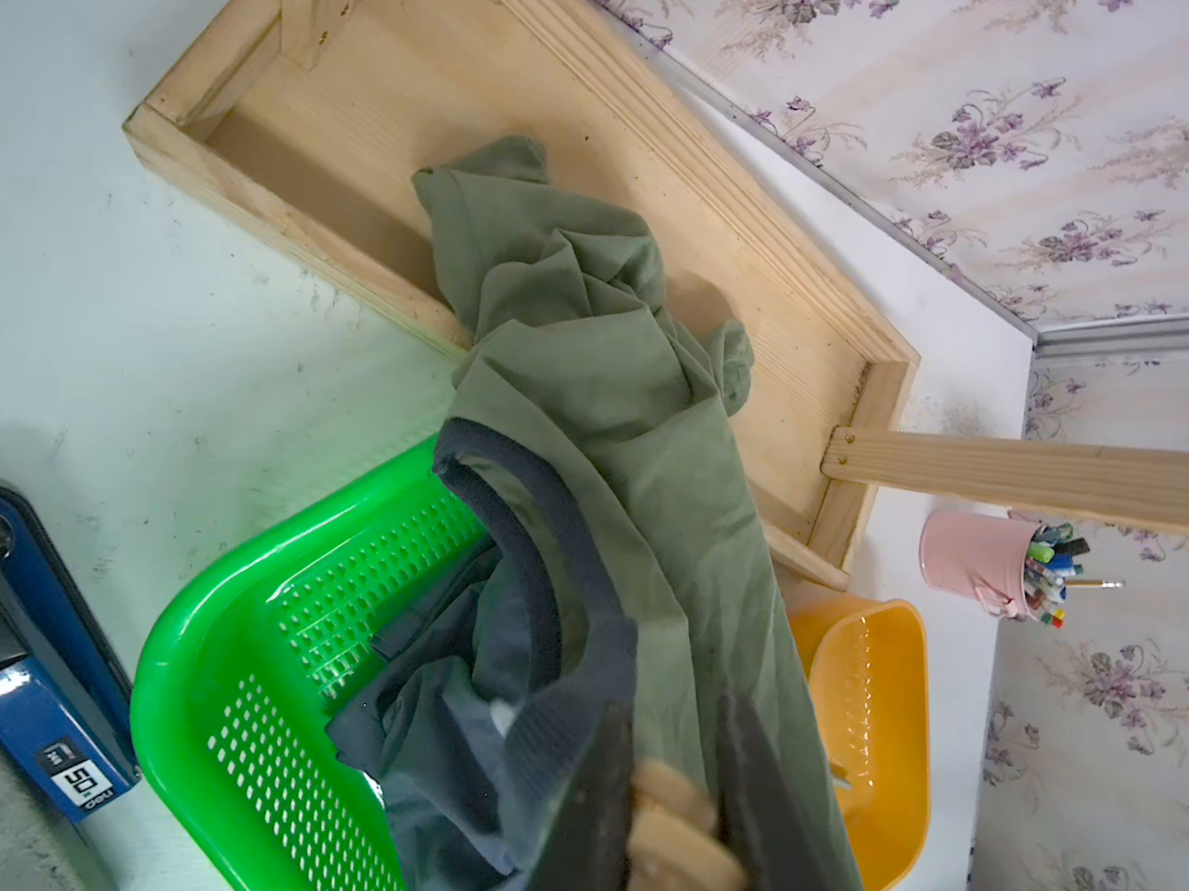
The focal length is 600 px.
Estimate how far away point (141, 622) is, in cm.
31.5
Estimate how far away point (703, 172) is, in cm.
48.6
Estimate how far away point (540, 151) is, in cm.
42.8
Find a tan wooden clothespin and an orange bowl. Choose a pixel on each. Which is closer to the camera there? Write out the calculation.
Tan wooden clothespin: at (680, 831), depth: about 6.8 cm
Orange bowl: at (880, 710), depth: about 61.1 cm
Depths: 6.8 < 61.1
Closer: tan wooden clothespin
